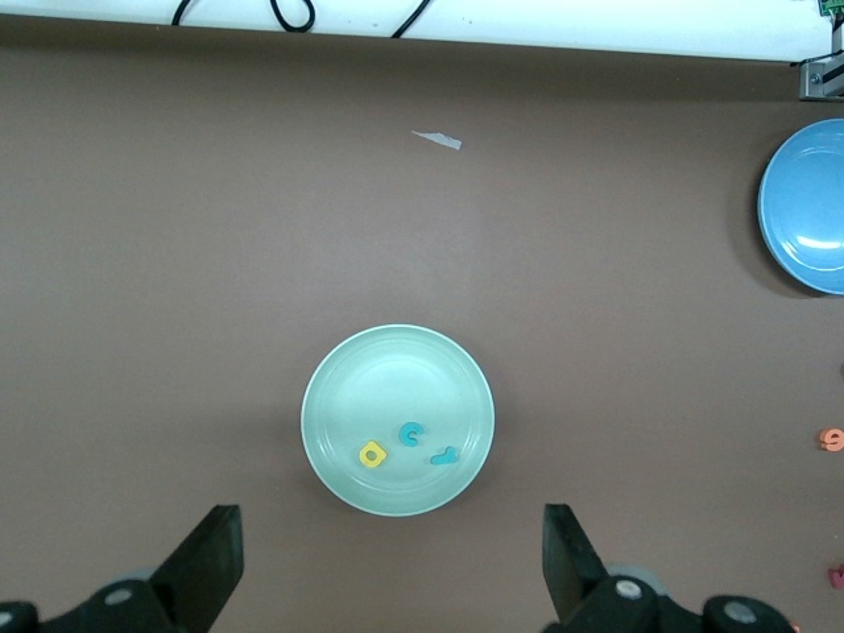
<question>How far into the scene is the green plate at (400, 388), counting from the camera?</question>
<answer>roughly 0.545 metres</answer>
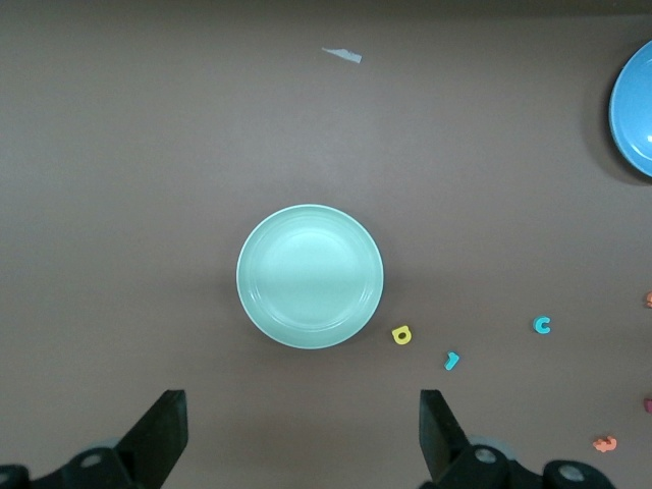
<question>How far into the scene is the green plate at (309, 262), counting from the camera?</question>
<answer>roughly 0.552 metres</answer>
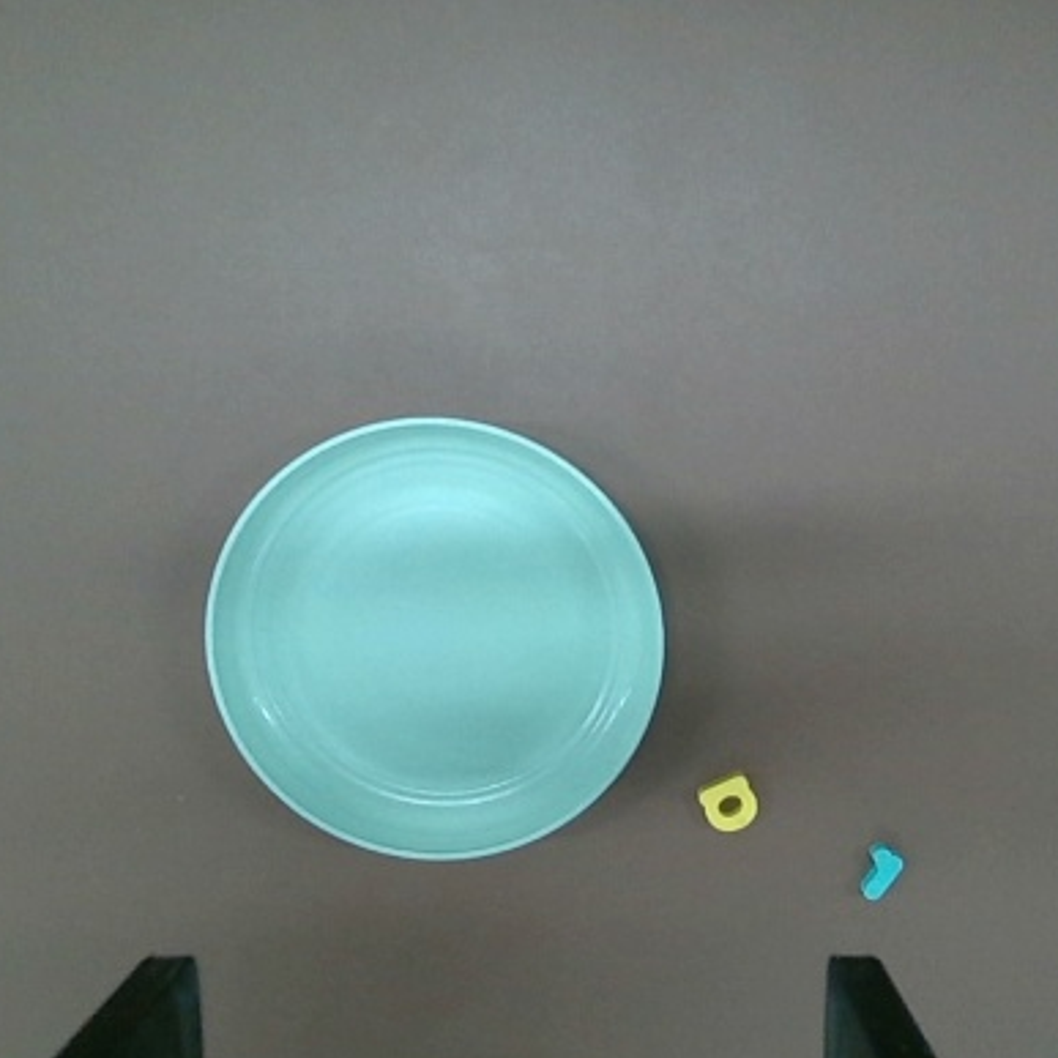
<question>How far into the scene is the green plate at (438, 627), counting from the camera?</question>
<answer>roughly 0.479 metres</answer>
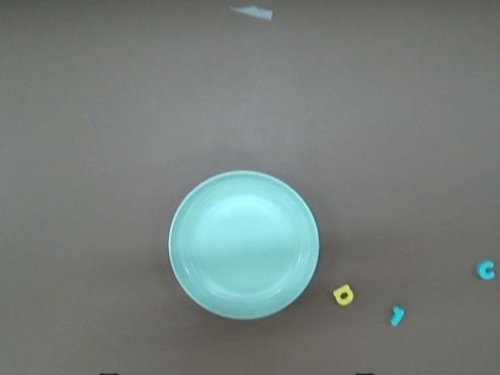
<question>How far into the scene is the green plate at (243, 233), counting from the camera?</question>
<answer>roughly 0.542 metres</answer>
